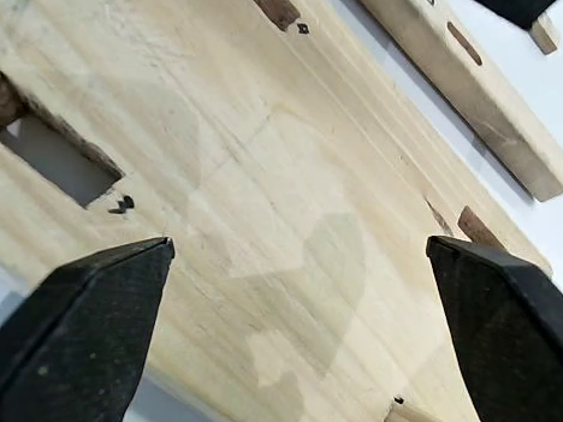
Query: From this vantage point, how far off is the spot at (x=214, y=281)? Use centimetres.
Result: Roughly 10.8cm.
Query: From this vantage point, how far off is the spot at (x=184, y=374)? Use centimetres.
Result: Roughly 9.6cm.
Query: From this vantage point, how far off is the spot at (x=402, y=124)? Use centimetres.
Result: Roughly 16.9cm.
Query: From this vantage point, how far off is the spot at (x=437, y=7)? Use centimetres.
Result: Roughly 20.0cm.
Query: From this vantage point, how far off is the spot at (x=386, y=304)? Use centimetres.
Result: Roughly 13.5cm.
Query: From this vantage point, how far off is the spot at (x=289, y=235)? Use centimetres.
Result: Roughly 12.5cm.
